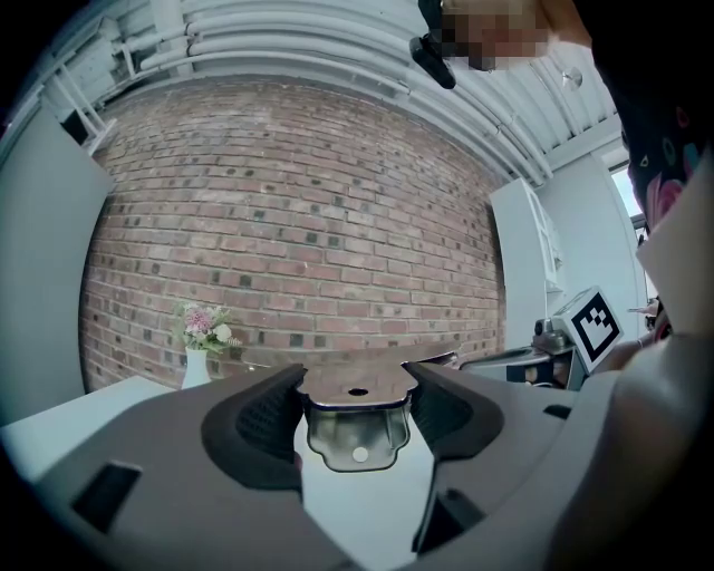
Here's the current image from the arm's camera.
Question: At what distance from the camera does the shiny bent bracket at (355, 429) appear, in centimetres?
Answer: around 6.1 cm

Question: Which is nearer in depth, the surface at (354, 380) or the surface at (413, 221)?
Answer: the surface at (354, 380)

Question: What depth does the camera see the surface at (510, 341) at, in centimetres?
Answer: around 80.4 cm

